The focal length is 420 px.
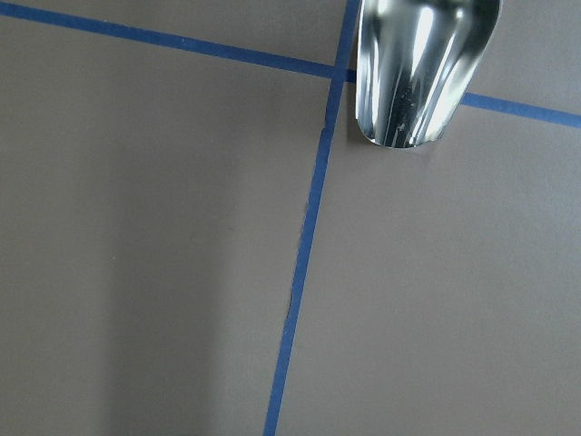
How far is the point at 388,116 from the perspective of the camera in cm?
32.2

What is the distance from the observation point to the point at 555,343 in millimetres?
355

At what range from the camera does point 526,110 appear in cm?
34.2

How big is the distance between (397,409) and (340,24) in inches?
12.62

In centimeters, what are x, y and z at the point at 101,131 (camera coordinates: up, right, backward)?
(6.8, -15.2, -33.5)

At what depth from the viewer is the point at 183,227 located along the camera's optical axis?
34.1 cm

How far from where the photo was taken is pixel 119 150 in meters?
0.34

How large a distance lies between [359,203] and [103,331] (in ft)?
0.77

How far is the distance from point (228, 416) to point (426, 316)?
186 millimetres

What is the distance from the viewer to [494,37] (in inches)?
13.28

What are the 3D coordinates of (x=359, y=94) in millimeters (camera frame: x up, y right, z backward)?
(94, 52, -322)

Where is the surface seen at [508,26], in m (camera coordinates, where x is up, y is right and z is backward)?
(0.153, 0.175, -0.337)

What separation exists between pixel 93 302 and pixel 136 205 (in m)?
0.09

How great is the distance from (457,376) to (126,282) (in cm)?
28.7

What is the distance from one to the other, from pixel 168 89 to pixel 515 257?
1.034 ft

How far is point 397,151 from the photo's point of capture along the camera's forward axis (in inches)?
13.44

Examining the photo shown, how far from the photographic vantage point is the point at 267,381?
13.86 inches

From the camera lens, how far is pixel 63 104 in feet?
1.09
